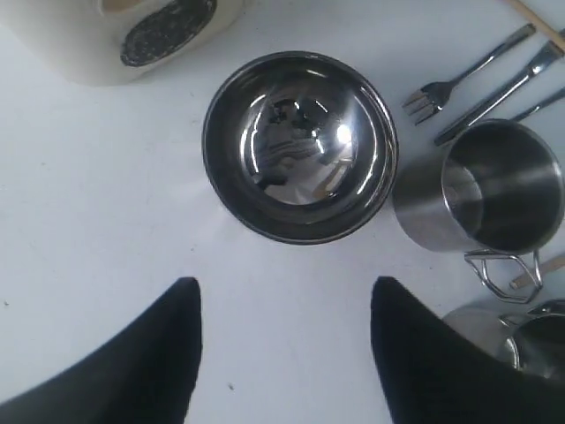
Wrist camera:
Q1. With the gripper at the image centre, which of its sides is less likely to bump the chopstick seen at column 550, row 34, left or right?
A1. Left

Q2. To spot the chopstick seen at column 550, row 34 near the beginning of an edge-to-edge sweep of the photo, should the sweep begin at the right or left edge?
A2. Right

